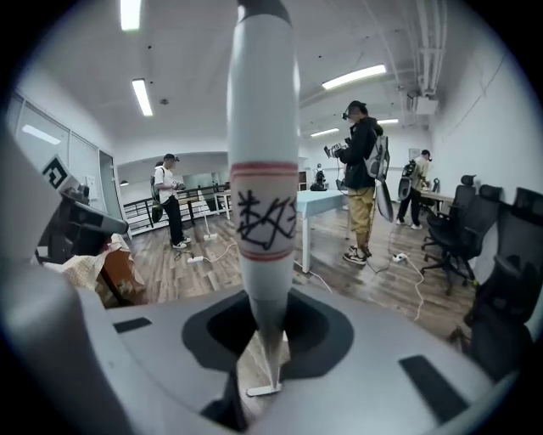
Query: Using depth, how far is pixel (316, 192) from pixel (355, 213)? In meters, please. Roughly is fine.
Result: My estimate is 0.66 meters.
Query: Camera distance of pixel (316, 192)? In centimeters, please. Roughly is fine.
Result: Its depth is about 173 centimeters.
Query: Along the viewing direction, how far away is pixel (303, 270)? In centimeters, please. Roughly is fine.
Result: Roughly 128 centimeters.
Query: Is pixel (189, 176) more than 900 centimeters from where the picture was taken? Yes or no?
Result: No
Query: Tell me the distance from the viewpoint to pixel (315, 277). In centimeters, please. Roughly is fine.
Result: Approximately 120 centimeters.
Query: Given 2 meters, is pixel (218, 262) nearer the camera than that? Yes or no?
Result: Yes
